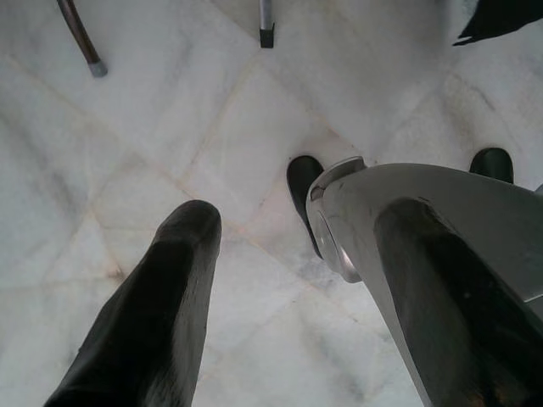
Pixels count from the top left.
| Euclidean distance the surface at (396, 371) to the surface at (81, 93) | 77.4 cm |
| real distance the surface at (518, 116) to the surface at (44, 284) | 92.1 cm |
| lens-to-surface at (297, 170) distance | 58.3 cm |
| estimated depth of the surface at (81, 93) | 57.3 cm |
